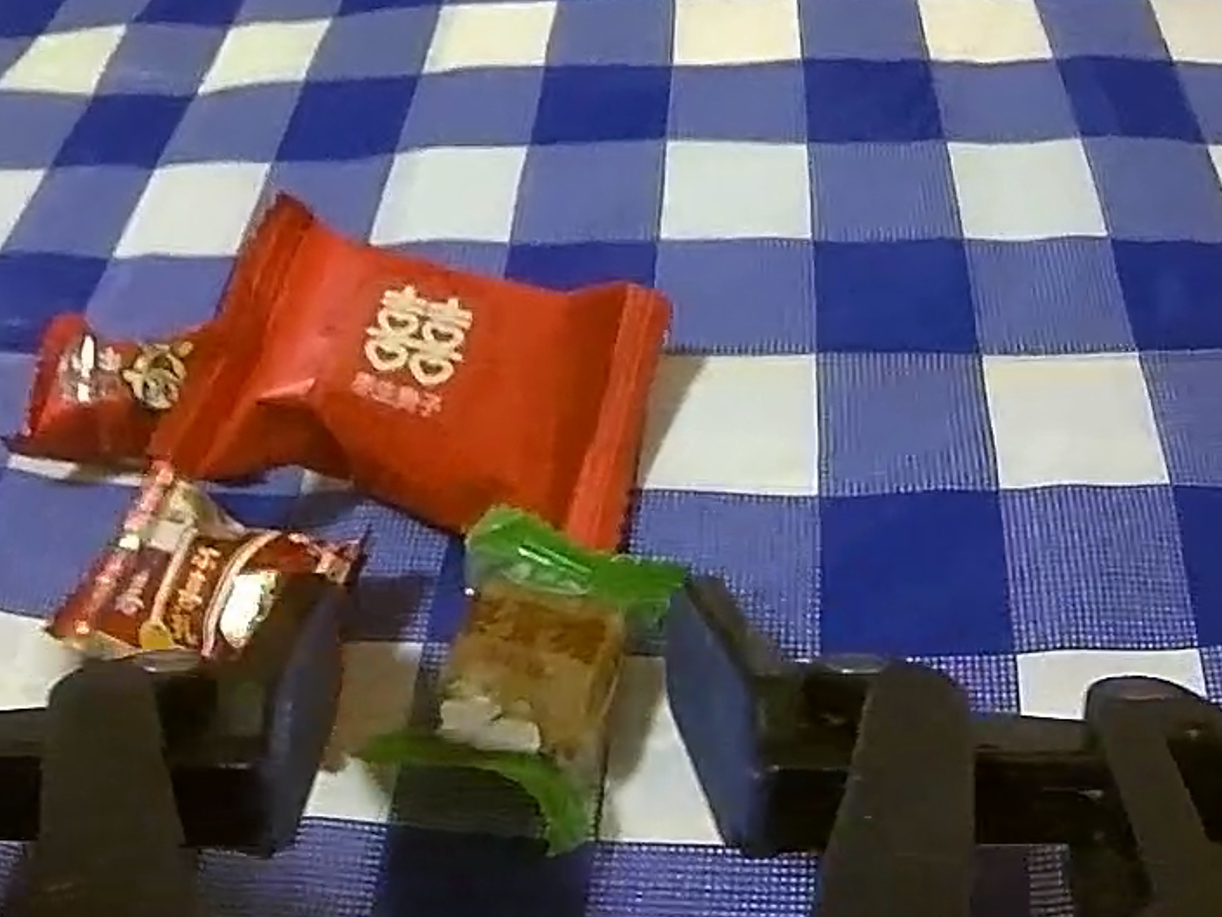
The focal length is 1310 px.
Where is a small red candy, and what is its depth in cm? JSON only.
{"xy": [106, 381], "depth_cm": 20.6}
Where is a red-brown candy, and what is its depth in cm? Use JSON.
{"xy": [202, 580], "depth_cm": 18.1}
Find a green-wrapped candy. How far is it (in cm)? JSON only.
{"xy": [532, 667], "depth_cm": 15.8}
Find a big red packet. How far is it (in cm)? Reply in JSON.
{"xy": [436, 372], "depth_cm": 18.4}
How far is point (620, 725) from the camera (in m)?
0.164
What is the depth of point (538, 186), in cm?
24.5
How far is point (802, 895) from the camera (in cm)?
14.3
